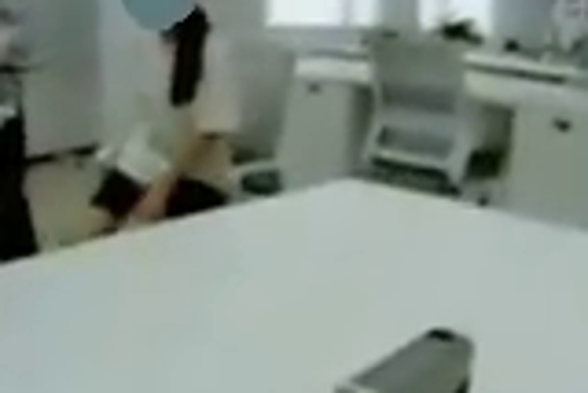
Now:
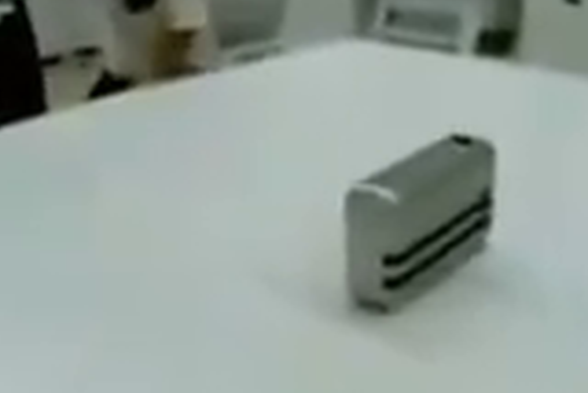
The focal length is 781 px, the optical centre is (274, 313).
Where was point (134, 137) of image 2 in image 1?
[134, 286]
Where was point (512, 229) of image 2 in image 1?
out of view
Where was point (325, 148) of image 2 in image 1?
[314, 311]
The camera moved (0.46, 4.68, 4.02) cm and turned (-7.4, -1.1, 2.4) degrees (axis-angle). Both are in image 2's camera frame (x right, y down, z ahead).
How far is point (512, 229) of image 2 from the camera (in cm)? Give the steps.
Same point in image 1: out of view, so can't triangulate
Estimated depth ≈ 49.7 cm
